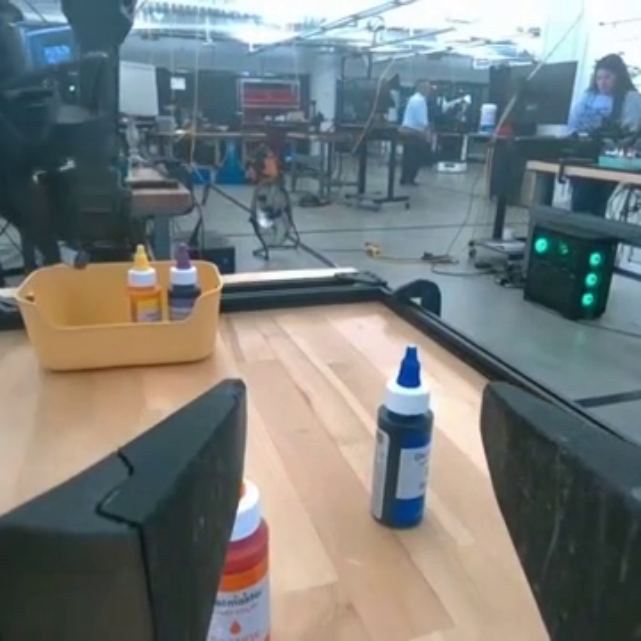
- the blue bottle at (403, 451) est. width: 3.4 cm.
- longest extent of the blue bottle at (403, 451): 11.8 cm.
- the blue bottle at (403, 451) depth (from camera): 35.7 cm.
